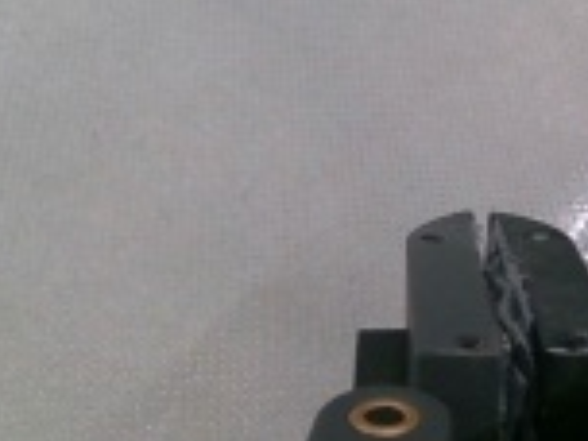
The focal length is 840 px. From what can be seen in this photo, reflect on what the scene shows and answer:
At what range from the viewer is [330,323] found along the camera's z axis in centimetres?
18.3

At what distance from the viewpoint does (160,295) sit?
7.34 inches

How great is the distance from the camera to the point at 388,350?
0.10 meters

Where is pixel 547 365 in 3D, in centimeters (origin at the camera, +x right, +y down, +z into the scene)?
(2.5, 1.4, 8.1)

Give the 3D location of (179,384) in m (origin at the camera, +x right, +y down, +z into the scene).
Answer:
(-0.023, 0.034, 0.176)

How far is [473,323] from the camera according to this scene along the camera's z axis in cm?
8.8

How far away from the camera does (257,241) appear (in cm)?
19.4

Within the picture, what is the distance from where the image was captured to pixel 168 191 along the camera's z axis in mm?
200

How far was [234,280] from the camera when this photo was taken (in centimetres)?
18.9

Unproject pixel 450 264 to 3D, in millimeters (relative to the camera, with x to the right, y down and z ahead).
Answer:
(21, 6, 110)

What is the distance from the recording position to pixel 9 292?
0.19 metres

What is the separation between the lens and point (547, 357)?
0.265 feet
